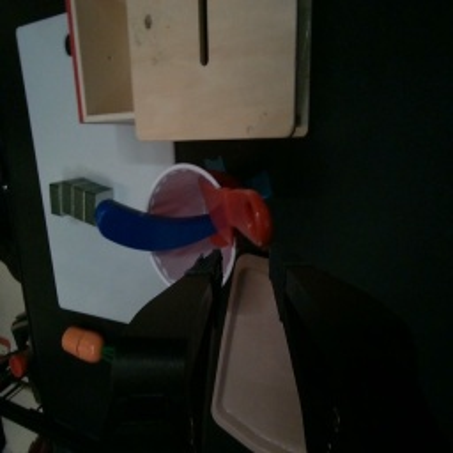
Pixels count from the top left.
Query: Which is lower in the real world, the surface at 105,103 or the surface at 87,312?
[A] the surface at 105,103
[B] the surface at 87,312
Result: B
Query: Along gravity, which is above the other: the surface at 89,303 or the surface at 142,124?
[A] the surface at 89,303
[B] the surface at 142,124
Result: B
